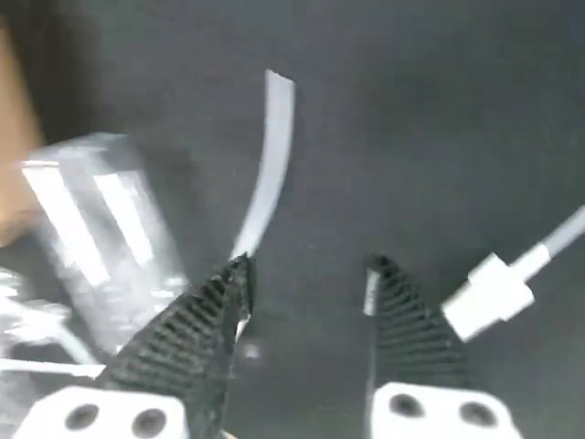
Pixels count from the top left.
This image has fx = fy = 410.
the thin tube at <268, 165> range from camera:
0.189 m
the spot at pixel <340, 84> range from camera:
0.176 m
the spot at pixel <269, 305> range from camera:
0.214 m
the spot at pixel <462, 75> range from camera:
0.175 m
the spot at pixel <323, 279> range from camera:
0.209 m
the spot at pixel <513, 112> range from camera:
0.180 m
